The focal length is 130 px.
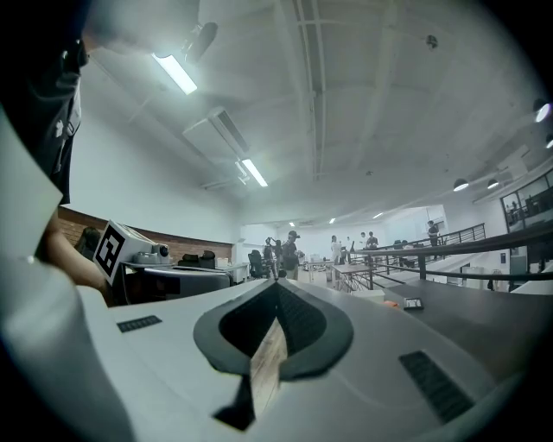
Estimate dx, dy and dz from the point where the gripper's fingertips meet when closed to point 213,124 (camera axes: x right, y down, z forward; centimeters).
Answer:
(-88.4, -137.4, 142.4)

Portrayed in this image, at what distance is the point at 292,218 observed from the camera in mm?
4208

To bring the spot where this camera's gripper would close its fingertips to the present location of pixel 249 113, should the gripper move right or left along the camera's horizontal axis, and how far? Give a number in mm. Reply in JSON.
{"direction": "left", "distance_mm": 479}

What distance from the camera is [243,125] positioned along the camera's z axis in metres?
2.160

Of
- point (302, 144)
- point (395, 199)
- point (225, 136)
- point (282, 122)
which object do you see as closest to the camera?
point (225, 136)

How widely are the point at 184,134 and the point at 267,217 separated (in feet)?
10.894

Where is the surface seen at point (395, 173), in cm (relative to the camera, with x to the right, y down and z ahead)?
(383.6, -141.7, 327.7)

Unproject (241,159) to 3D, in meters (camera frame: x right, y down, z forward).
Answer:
(-0.676, -1.124, 2.358)

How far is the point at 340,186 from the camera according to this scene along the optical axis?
389.2 cm

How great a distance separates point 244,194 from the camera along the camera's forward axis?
4600mm

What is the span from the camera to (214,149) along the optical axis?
1.992 metres

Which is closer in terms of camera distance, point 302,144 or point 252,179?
point 302,144

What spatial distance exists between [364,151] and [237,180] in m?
3.464

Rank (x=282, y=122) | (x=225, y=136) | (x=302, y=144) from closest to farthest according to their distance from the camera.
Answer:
1. (x=225, y=136)
2. (x=282, y=122)
3. (x=302, y=144)

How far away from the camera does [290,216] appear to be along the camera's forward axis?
423.3cm

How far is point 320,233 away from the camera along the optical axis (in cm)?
479.8

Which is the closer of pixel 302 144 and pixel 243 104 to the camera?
pixel 243 104

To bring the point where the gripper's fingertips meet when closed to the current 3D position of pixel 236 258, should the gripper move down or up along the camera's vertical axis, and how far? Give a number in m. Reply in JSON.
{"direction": "down", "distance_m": 1.370}

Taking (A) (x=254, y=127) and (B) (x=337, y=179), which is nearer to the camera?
(A) (x=254, y=127)

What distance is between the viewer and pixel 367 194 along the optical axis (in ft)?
11.975

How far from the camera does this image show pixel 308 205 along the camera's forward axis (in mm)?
4122

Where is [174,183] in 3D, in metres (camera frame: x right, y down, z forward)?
(-2.176, -0.734, 2.355)

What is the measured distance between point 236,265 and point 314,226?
309.0cm

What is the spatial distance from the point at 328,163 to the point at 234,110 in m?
2.794

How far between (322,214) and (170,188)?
407.1 cm

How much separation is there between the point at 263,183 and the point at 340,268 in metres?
2.653

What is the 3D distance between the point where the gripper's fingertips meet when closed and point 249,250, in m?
5.293
